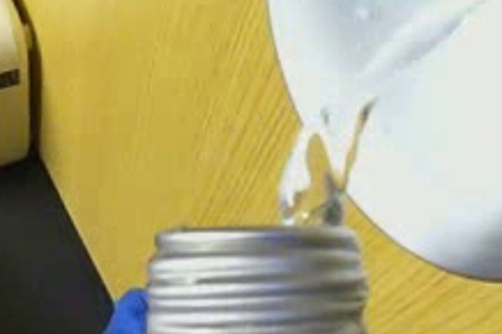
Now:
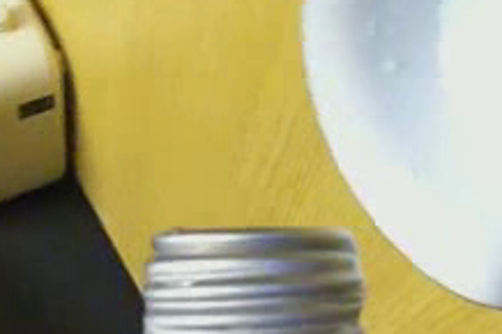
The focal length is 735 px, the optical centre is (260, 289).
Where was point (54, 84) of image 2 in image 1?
[19, 58]
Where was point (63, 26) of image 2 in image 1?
out of view
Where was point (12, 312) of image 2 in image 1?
out of view
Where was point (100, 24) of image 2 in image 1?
out of view
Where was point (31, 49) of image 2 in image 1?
out of view
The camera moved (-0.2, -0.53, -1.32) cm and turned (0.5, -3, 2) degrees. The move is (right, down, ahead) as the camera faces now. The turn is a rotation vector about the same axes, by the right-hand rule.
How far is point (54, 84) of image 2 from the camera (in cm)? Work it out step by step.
In image 1: (19, 58)
Lens distortion: too large to triangulate
Depth by eye ≈ 50.8 cm
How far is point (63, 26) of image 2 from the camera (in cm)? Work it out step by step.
In image 1: out of view, so can't triangulate
Depth by eye ≈ 47.4 cm
